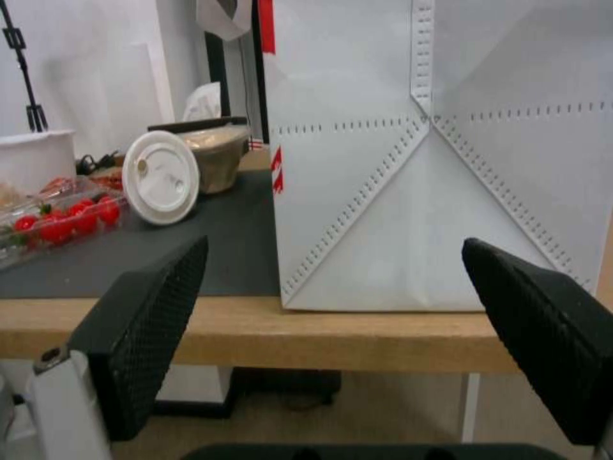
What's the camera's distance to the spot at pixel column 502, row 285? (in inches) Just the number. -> 4
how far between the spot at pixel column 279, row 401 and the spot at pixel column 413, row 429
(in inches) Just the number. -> 19
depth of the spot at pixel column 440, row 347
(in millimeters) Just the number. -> 177
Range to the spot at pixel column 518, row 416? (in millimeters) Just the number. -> 1001
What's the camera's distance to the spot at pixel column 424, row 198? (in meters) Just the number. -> 0.18
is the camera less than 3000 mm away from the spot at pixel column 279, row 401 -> Yes.
